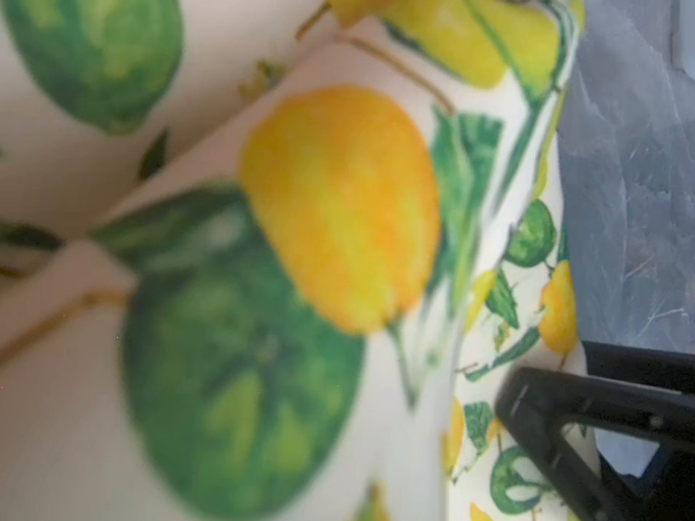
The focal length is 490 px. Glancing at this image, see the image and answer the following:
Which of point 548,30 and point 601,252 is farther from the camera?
point 601,252

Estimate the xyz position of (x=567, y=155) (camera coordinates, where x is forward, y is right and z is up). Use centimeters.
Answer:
(21.8, 9.4, 4.3)

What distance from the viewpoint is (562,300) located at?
14.8cm

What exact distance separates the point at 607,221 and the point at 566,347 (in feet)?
0.447

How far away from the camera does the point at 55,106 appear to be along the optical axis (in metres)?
0.057

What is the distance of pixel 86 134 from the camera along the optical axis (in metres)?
0.060

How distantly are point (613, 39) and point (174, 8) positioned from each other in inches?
10.01

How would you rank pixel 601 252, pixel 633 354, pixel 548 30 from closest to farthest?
1. pixel 548 30
2. pixel 633 354
3. pixel 601 252

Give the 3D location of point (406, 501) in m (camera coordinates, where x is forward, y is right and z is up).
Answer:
(0.063, 0.007, -0.027)

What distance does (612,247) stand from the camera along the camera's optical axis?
0.891ft

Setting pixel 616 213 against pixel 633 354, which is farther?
pixel 616 213

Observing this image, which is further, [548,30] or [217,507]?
[548,30]

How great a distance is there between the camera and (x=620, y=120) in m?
0.266

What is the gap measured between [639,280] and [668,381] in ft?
0.544

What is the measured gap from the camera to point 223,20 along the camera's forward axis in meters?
0.069

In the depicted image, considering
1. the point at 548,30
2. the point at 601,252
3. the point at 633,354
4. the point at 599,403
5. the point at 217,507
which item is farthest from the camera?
the point at 601,252

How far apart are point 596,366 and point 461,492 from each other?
6.4 centimetres

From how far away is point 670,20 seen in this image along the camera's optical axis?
0.328 metres

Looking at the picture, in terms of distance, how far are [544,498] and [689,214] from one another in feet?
1.108

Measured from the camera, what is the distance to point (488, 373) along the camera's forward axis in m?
0.132

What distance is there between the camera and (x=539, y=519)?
15.1cm

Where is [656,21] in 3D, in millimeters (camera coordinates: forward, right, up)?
(305, 186, 137)

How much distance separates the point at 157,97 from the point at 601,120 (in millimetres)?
238
